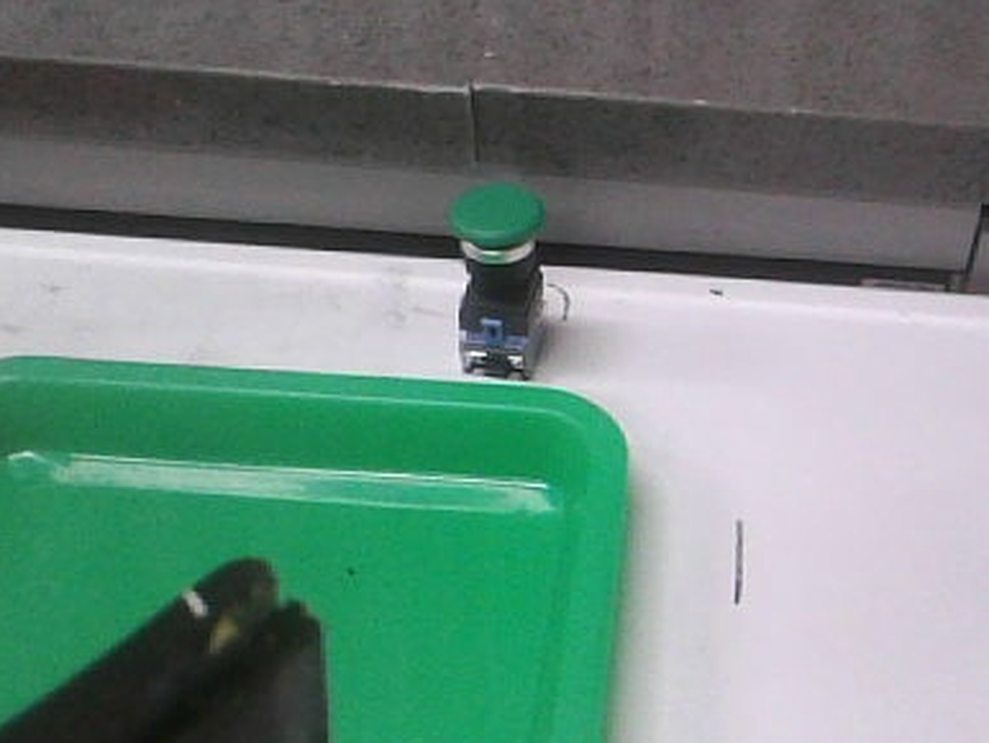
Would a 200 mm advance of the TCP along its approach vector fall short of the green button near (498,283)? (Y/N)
Y.

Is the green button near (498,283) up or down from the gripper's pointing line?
Down.

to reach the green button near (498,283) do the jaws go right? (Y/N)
N.

